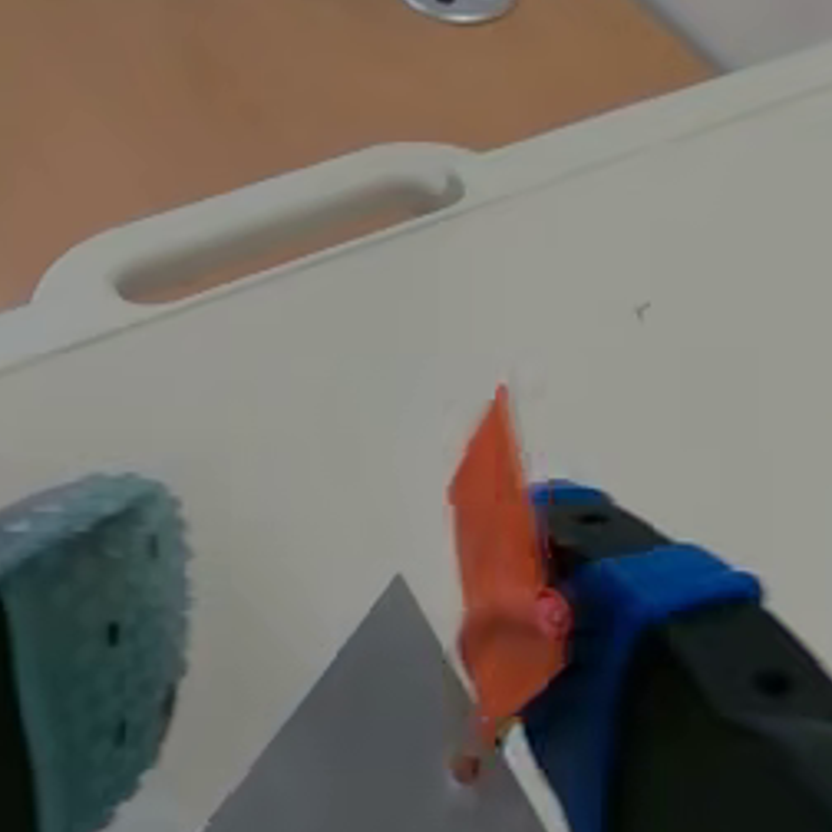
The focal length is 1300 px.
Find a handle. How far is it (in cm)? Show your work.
Location: (160, 259)
Edge pixels: (34, 298), (469, 163)
Apparent span = sqrt((469 - 34)**2 + (298 - 163)**2) = 455 px
Physical span ~ 12.6 cm
Depth = focal length * physical span / apparent span = 1300 * 12.6 / 455 = 36.0 cm
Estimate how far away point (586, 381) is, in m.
0.33
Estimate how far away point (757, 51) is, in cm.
75.4
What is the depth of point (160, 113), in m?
0.71
